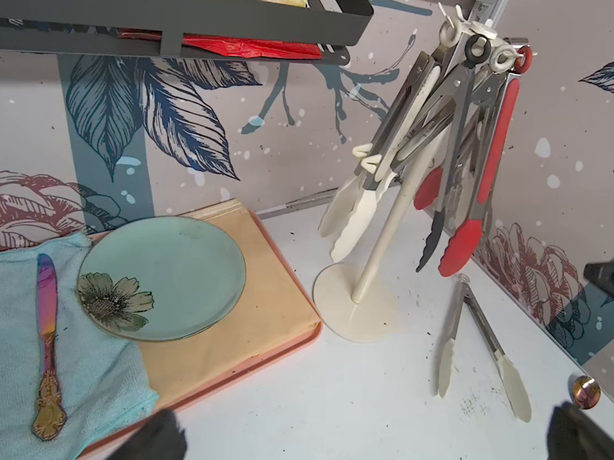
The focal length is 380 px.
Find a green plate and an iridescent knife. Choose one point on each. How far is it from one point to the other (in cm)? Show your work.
Green plate: at (162, 276), depth ≈ 50.9 cm
Iridescent knife: at (50, 418), depth ≈ 36.2 cm
Offset across the image ≈ 10.8 cm
Depth offset = 50.9 - 36.2 = 14.7 cm
Straight-line distance = sqrt(offset across the image^2 + depth offset^2) = sqrt(10.8^2 + 14.7^2) = 18.2 cm
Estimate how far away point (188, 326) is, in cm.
46.8
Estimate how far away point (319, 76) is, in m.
0.651
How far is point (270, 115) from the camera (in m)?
0.638
